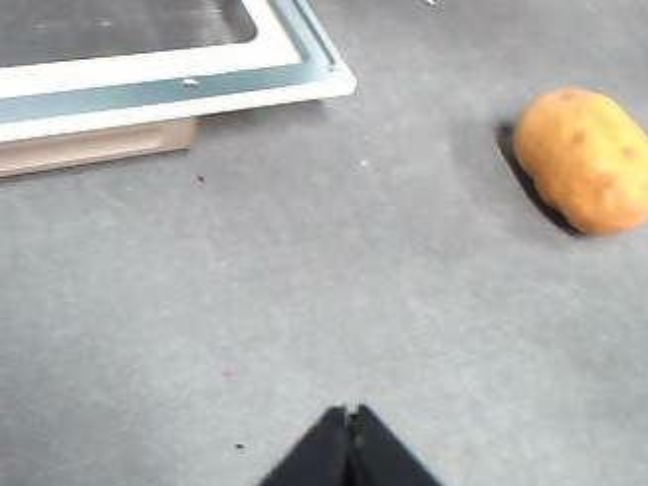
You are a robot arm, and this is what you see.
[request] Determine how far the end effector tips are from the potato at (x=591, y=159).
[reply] 37.2 cm
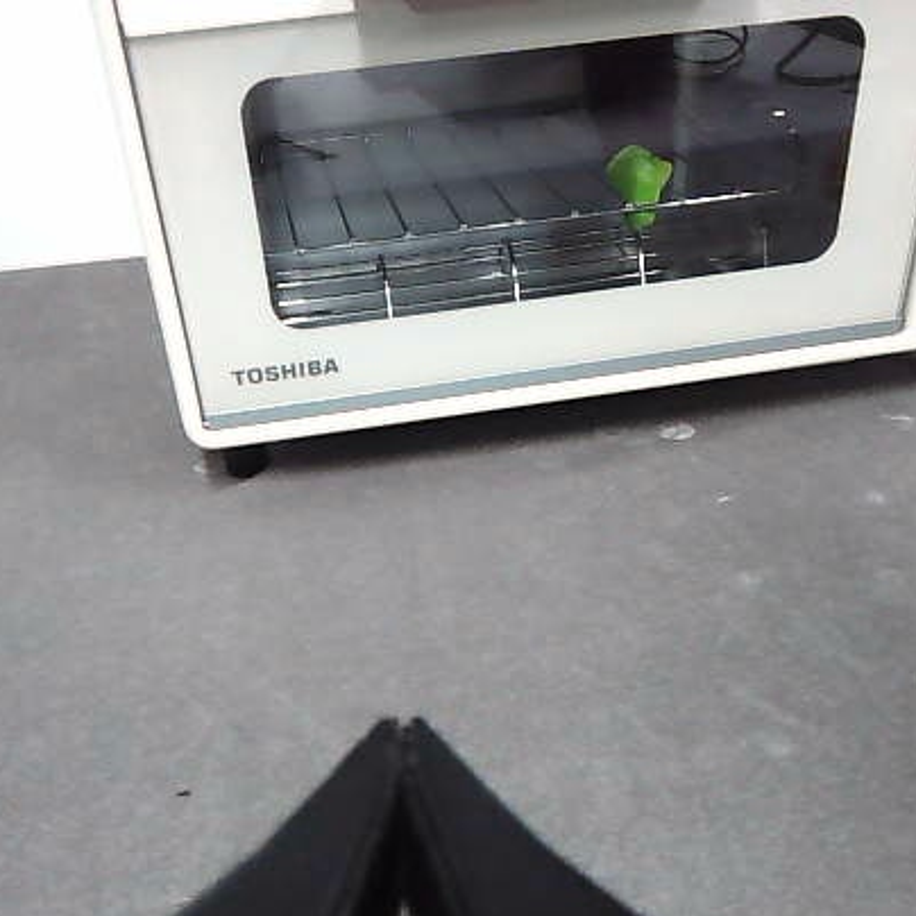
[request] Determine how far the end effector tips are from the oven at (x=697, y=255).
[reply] 34.3 cm
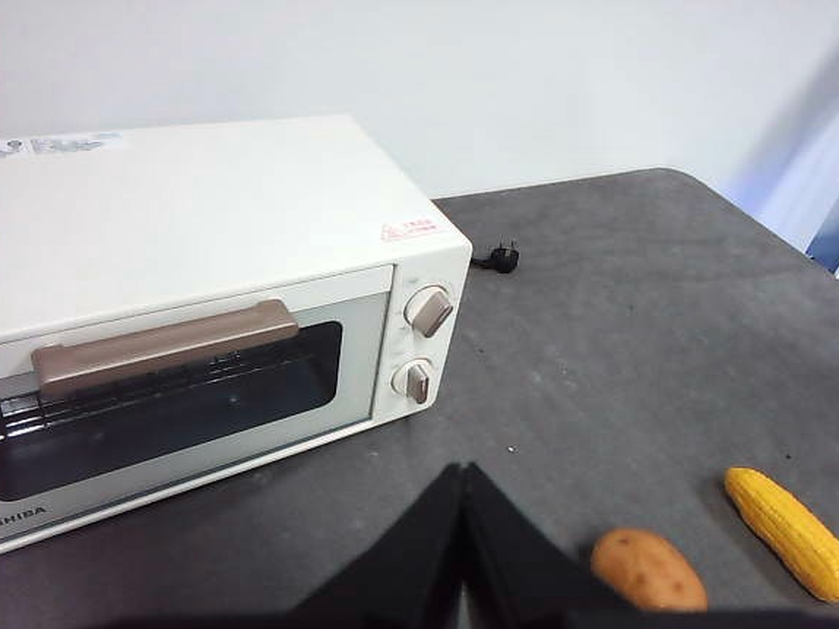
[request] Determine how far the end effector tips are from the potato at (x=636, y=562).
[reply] 40.1 cm
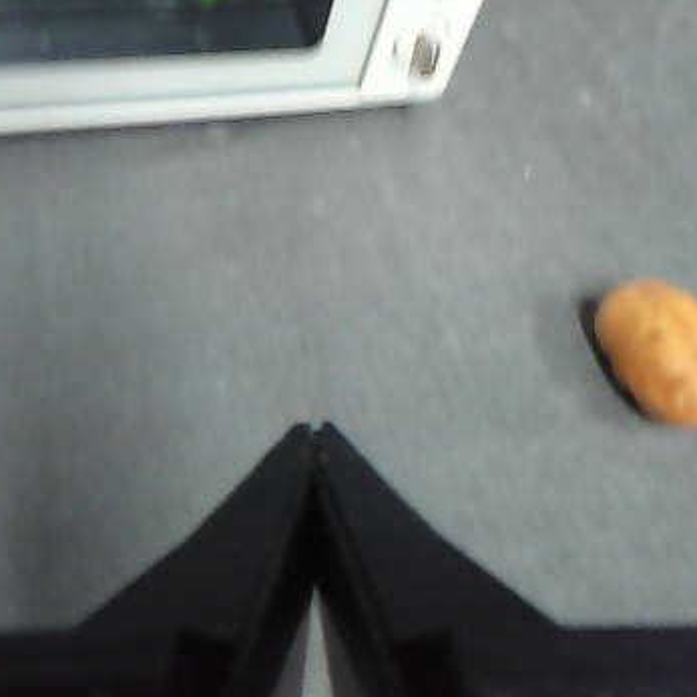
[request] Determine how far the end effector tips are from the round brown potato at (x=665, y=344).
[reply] 43.1 cm
